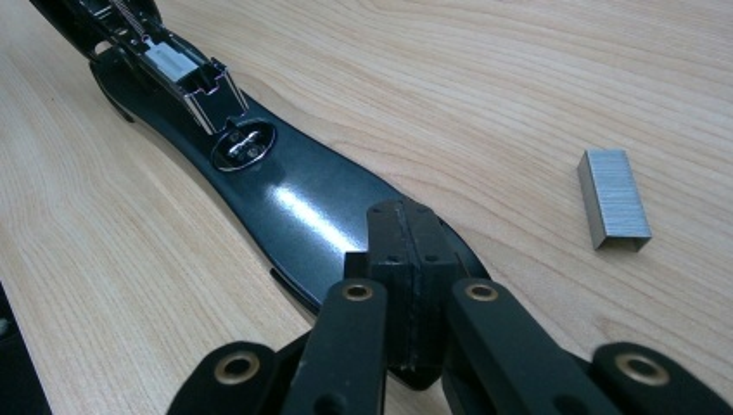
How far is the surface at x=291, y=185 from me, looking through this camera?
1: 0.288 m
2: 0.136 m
2
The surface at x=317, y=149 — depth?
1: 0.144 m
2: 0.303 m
1
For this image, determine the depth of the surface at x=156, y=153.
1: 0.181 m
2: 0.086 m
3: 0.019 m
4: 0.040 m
1
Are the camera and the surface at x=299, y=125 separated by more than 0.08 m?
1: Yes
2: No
1
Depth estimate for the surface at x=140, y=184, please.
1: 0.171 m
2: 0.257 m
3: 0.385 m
1
